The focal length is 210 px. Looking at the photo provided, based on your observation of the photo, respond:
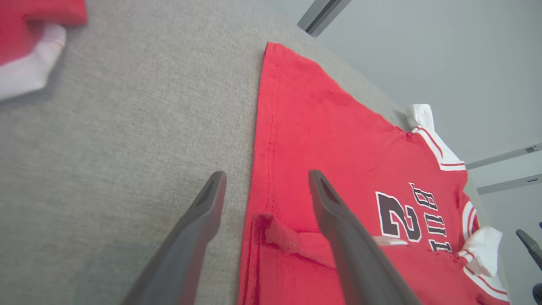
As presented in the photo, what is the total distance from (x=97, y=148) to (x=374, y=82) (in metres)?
0.748

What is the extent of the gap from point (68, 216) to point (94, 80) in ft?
0.231

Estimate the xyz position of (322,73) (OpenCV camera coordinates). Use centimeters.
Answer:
(5.2, -8.9, 20.8)

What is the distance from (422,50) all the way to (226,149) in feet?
2.219

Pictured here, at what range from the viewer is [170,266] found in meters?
0.059

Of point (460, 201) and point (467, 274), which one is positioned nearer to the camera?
point (467, 274)

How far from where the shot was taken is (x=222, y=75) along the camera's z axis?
0.157m

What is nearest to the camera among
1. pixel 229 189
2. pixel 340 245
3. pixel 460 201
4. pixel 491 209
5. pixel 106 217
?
pixel 340 245

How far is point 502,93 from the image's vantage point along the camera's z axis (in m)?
0.616

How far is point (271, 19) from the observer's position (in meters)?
0.237

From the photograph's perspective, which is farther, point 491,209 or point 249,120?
point 491,209

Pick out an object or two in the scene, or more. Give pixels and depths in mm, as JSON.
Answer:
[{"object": "grey table", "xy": [106, 140], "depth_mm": 101}]

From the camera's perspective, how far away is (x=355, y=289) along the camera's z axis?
0.060m

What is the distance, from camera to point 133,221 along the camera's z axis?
0.320 ft

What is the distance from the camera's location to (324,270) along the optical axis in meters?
0.141

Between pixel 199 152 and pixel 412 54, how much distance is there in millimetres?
689

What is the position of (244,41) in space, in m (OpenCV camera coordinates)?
(-0.024, -0.110, 0.188)

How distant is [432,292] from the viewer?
0.610 ft
